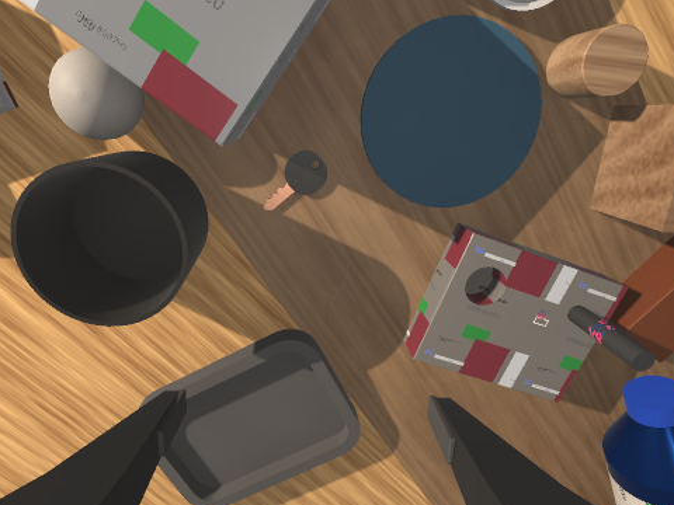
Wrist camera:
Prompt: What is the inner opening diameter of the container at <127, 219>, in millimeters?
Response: 70 mm

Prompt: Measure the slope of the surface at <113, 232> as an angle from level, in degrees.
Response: 0 degrees

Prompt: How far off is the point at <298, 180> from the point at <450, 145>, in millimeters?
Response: 82 mm

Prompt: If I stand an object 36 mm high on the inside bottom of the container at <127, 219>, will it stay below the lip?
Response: yes

